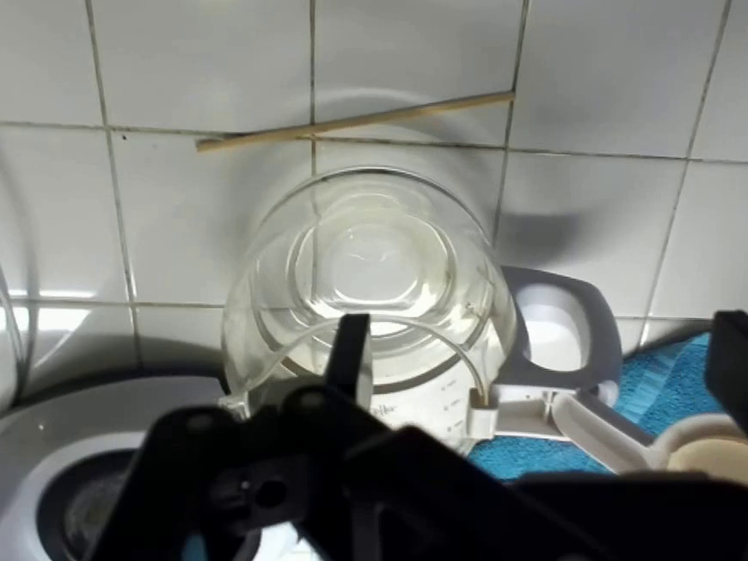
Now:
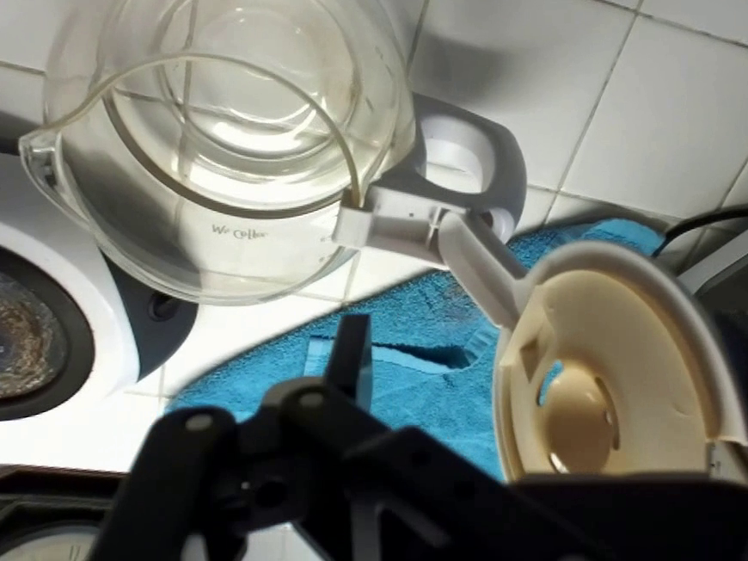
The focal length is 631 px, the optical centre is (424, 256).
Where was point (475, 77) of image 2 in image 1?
[553, 239]
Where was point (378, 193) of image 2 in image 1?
[498, 390]
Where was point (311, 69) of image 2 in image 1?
[413, 262]
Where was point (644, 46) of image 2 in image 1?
[701, 184]
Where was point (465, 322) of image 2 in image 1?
hidden
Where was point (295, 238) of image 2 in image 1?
[420, 406]
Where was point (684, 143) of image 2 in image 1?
out of view
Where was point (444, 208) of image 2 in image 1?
[555, 391]
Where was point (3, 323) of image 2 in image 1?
hidden
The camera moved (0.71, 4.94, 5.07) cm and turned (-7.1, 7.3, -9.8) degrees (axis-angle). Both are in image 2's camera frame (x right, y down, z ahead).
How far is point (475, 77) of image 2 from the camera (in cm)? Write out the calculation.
Match in image 1: (553, 239)
Lens distortion: small
Corrected for the turn = (553, 239) rotated by (7.1, -7.3, 9.8) degrees = (480, 177)
Parallax in y = 177 − 77 = 100 px
Pixels from centre = 177 − 256 = -79 px
Depth = (focal length × move down − pixels from centre × move ahead) ÷ parallax = (631 × 4.94 − (-79) × 5.07) ÷ 100 = (3117.14 − (-400.53)) ÷ 100 = 3517.67 ÷ 100 = 35.2 cm
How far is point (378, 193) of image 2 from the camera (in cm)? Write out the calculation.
Match in image 1: (498, 390)
Lens distortion: small
Corrected for the turn = (498, 390) rotated by (7.1, -7.3, 9.8) degrees = (400, 313)
Parallax in y = 313 − 193 = 120 px
Pixels from centre = 313 − 256 = 57 px
Depth = (focal length × move down − pixels from centre × move ahead) ÷ parallax = (631 × 4.94 − 57 × 5.07) ÷ 120 = (3117.14 − 288.99) ÷ 120 = 2828.15 ÷ 120 = 23.6 cm
